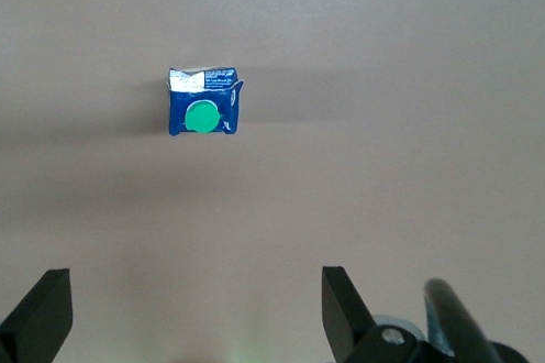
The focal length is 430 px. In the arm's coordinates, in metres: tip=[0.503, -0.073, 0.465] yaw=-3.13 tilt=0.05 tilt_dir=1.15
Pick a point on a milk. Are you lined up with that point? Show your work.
Milk: pixel (203, 103)
Spot straight below the gripper: (220, 109)
Gap right in the picture ≈ -0.012 m
Gap up in the picture ≈ 0.033 m
Picture right, in the arm's axes = (cos(yaw), sin(yaw)) = (cos(-3.13), sin(-3.13)) = (-1.000, -0.012)
Picture up, in the arm's axes = (-sin(yaw), cos(yaw)) = (0.012, -1.000)
Move = gap right * picture right + gap up * picture up = -0.012 * (-1.000, -0.012) + 0.033 * (0.012, -1.000) = (0.012, -0.033) m
New position = tip + move = (0.503, -0.073) + (0.012, -0.033) = (0.515, -0.106) m
Distance to move = sqrt(0.012^2 + (-0.033)^2) = 0.035 m
Lined up (within 0.02 m)? 0.035 >= 0.02, so no
